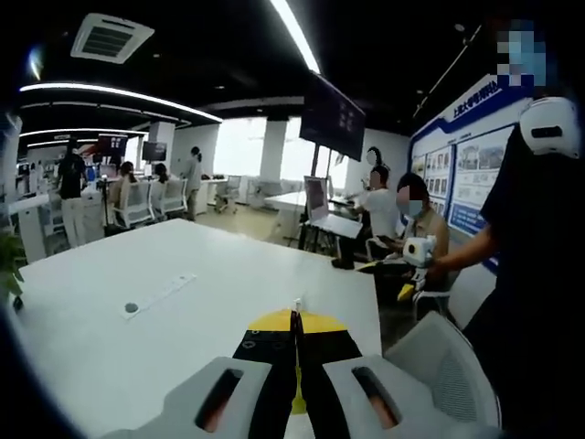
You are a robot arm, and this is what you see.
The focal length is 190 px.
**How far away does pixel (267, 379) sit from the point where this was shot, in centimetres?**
Its depth is about 4.4 cm.

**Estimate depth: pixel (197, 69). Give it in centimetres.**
Looks like 236.5 cm.

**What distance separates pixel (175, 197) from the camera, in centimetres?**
Close to 266.1 cm.

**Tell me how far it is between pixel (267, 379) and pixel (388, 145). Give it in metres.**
Close to 5.082 m.

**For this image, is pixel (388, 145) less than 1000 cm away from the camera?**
yes

